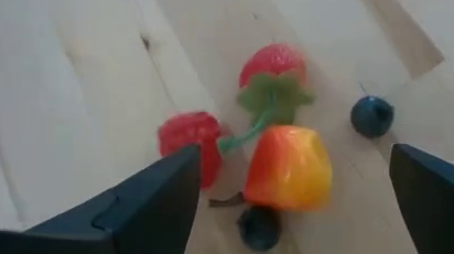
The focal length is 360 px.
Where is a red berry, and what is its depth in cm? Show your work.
Position in the image: (191, 134)
Edges: (168, 120), (220, 162)
Size in pixels = sqrt((220 - 168)^2 + (162 - 120)^2) = 67 px
Actual size ≈ 2.4 cm
Distance from the camera = focal length * actual size / size in pixels = 360 * 2.4 / 67 = 12.9 cm
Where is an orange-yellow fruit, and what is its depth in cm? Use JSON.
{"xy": [290, 166], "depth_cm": 10.7}
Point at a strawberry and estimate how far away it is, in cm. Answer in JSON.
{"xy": [273, 67], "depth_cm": 12.6}
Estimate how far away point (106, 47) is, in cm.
15.6
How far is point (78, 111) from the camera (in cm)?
14.9
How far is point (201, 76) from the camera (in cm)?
14.8
